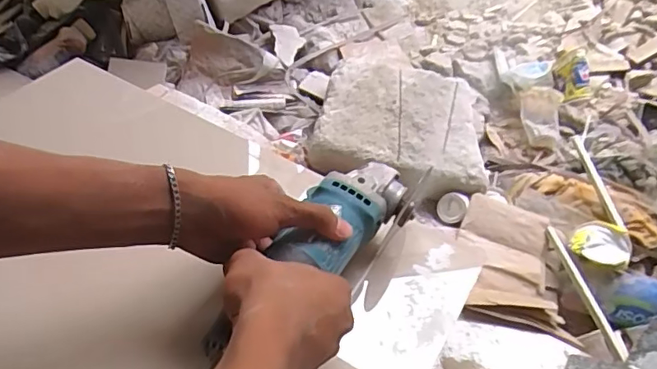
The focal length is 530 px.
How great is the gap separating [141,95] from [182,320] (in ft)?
1.233

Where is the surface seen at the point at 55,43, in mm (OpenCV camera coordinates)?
(-460, -238, 845)

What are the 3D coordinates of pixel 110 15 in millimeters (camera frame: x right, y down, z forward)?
(-375, -291, 874)

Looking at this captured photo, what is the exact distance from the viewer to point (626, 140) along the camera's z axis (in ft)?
2.971

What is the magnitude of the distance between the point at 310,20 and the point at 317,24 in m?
0.019

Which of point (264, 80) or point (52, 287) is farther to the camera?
point (264, 80)

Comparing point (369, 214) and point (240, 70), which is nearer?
point (369, 214)

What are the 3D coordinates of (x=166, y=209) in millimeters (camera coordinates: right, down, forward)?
(-125, 19, 397)

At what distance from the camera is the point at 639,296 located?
0.678 m

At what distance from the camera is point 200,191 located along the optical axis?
0.409 metres

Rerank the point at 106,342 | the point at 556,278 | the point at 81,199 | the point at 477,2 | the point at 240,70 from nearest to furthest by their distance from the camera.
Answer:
the point at 81,199, the point at 106,342, the point at 556,278, the point at 240,70, the point at 477,2

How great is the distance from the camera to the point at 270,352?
0.310 metres

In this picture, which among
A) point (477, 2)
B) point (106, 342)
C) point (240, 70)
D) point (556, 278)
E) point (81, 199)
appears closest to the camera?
point (81, 199)

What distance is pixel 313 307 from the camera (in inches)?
14.49

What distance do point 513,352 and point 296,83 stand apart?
1.875ft

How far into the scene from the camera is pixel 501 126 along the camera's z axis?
96.5cm

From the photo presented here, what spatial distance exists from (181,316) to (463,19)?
0.910 m

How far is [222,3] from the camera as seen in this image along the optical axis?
3.098 ft

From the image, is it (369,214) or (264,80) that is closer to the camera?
(369,214)

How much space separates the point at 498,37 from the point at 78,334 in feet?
3.158

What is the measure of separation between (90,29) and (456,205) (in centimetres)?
66.3

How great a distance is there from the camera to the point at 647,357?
565mm

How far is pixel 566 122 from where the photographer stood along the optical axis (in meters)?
0.957
